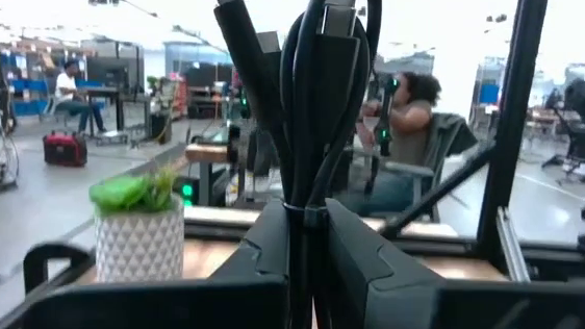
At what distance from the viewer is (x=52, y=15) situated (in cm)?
444.9

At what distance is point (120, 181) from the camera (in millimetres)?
499

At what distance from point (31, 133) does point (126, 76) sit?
200.8cm

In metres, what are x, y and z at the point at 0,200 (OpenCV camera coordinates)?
(-2.571, 0.317, 2.861)

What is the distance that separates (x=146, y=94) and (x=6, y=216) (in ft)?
8.74

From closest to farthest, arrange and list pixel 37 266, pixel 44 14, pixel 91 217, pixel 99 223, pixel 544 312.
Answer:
pixel 544 312, pixel 99 223, pixel 37 266, pixel 91 217, pixel 44 14

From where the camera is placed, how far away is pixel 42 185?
10.685 feet

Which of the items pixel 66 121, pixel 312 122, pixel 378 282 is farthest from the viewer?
pixel 66 121

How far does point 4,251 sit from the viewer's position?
2.10m

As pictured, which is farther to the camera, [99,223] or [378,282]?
[99,223]

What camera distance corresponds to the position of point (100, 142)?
4.89m

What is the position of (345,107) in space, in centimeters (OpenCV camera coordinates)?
(1.6, -1.7, 10.2)

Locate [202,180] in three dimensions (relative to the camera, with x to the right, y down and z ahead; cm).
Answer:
(-54.6, 9.7, 202.8)

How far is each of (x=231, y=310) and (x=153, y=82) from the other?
5.36 metres

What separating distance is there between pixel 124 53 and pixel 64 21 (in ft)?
2.85

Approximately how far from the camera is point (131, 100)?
188.62 inches

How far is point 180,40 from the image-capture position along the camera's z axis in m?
4.83

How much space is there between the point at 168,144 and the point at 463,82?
3995 millimetres

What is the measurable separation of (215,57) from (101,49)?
1.64 metres

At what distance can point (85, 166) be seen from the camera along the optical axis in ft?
13.06

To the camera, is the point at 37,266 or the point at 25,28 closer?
the point at 37,266

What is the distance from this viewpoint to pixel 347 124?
0.339ft

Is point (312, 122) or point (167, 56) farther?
point (167, 56)
